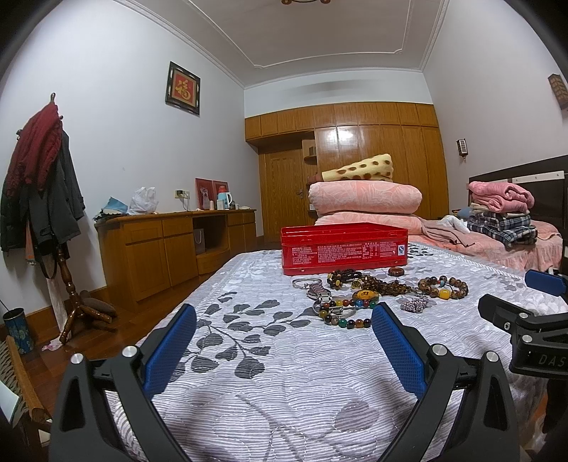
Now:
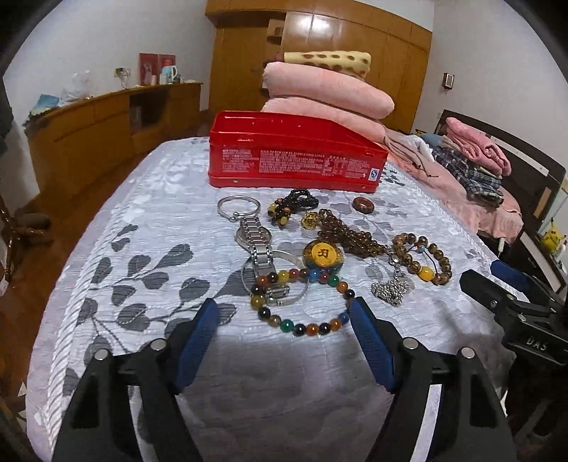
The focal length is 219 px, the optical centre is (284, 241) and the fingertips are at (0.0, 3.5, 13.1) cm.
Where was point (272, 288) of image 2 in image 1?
[332, 307]
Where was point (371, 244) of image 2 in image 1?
[400, 286]
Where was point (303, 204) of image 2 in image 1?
[351, 277]
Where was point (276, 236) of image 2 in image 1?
[334, 293]
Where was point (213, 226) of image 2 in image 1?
[291, 291]
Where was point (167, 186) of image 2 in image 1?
[252, 276]
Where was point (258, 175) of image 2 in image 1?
[318, 264]
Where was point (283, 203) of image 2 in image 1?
[336, 272]
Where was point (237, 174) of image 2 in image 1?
[303, 265]
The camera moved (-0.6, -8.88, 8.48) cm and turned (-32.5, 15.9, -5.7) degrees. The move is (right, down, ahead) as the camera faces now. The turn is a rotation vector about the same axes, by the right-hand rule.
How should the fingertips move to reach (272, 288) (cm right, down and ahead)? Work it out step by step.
Match in image 1: (332, 307)
Lens distortion: small
Corrected for the turn = (332, 307) rotated by (32.5, -15.9, 5.7) degrees = (268, 180)
Disparity in y = 180 - 288 = -108 px
Pixels from centre = 180 - 241 = -61 px
Depth = (focal length × move down - pixels from centre × move ahead) / disparity = (219 × (-8.88) - (-61) × 8.48) / (-108) = (-1944.72 - (-517.28)) / (-108) = -1427.44 / (-108) = 13.2 cm
Right of the camera = (x - centre x) × depth / focal length = (272 - 284) × 13.2 / 219 = -0.7 cm
Down from the camera = (y - centre y) × depth / focal length = (288 - 241) × 13.2 / 219 = 2.8 cm
From the fingertips = (right, down, depth) - fingertips = (-0.7, 2.8, 13.2) - (0.0, 3.5, 13.1) = (-0.7, -0.7, 0.1) cm
Is that point where the fingertips would close? yes
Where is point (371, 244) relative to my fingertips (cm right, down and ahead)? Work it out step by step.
Match in image 1: (400, 286)
Lens distortion: too large to triangulate
Depth ≈ 19.3 cm
Right of the camera ≈ 8.2 cm
Down from the camera ≈ 0.3 cm
From the fingertips = (right, down, depth) - fingertips = (8.2, 0.3, 19.3) - (0.0, 3.5, 13.1) = (8.2, -3.2, 6.2) cm
Is that point where the fingertips would close? no
